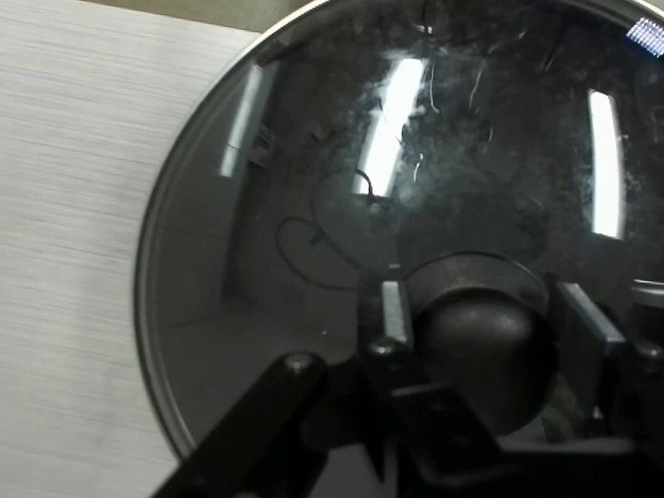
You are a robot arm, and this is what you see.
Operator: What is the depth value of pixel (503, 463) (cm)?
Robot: 8.2 cm.
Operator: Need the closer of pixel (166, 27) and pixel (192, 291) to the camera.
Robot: Pixel (192, 291).
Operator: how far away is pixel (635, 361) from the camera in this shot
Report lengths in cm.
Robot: 11.7 cm.
